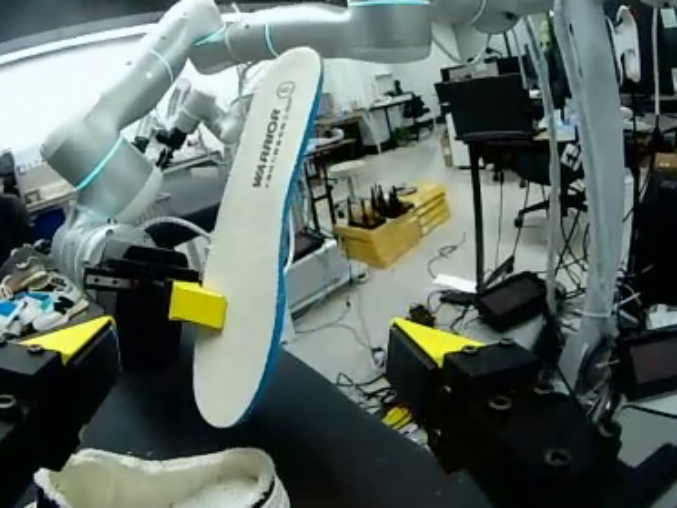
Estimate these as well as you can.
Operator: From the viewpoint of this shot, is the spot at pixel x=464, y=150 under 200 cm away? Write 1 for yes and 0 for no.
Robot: 0
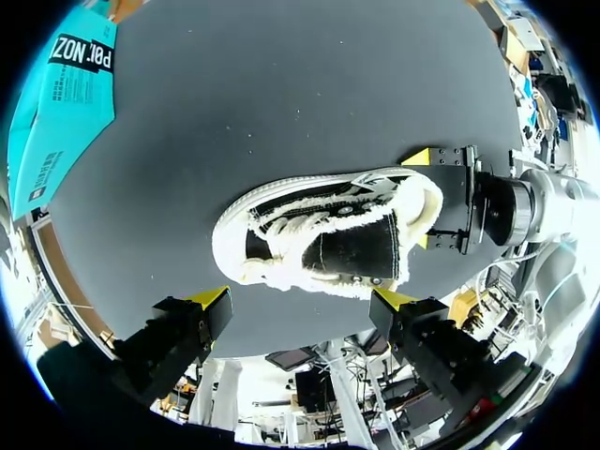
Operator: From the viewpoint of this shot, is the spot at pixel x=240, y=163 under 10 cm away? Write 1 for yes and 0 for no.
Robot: 0
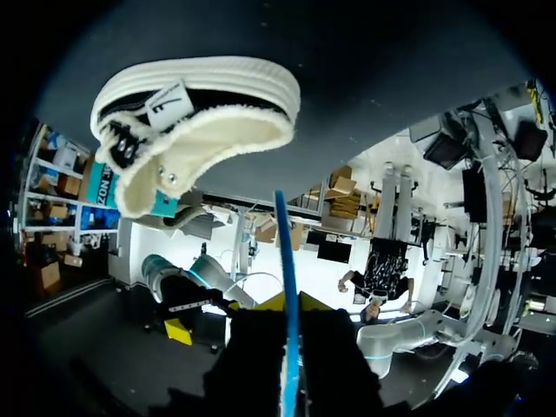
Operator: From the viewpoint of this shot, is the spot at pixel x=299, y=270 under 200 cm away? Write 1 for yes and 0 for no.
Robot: 0
